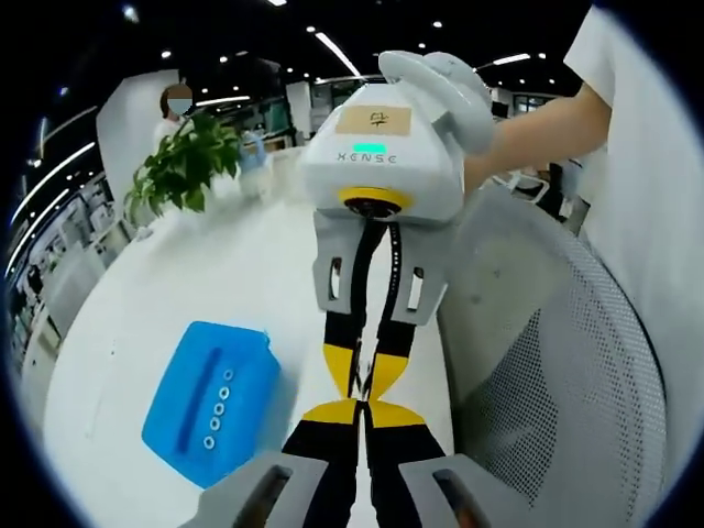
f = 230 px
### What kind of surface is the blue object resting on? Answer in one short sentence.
It is resting on a smooth white tabletop.

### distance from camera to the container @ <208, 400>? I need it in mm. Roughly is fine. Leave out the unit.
204

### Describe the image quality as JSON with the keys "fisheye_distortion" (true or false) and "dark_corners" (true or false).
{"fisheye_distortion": true, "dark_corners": true}

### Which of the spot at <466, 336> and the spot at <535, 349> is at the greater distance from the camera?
spot at <466, 336>

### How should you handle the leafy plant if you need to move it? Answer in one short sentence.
Hold it low down by its base and move it slowly, so the leaves aren't crushed.

